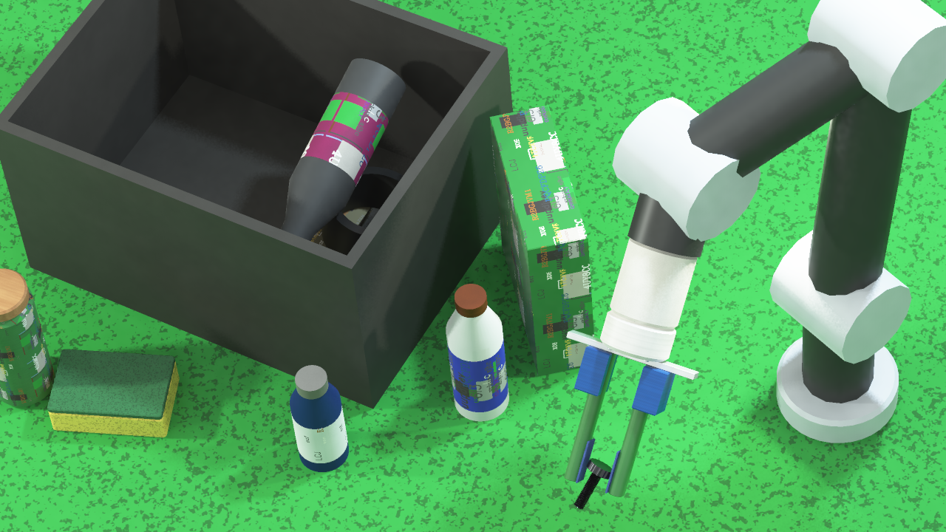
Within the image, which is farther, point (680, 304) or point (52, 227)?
point (52, 227)

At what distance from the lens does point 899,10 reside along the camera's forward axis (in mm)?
2764

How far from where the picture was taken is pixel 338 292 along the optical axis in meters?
3.061

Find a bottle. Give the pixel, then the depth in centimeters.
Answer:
(318,420), 308.4 centimeters

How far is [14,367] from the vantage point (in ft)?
10.383

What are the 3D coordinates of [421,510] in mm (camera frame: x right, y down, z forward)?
(-48, 230, 3115)

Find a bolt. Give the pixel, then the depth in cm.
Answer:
(593, 481), 293.5 cm

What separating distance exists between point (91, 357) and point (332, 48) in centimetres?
39.4

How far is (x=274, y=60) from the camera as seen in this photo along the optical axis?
337.0cm

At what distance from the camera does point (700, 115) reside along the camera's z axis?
9.400ft

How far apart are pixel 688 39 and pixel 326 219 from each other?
503 mm

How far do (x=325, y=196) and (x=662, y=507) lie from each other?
0.437 metres

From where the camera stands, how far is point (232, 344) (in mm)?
3237

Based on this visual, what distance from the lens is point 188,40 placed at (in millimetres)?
3422

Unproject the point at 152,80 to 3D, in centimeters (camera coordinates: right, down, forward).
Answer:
(-33.0, -19.1, 339.9)

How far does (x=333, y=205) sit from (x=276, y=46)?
0.826 ft

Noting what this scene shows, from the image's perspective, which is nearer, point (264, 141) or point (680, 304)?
point (680, 304)

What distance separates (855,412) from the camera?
3.109 metres

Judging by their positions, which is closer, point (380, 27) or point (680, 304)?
point (680, 304)
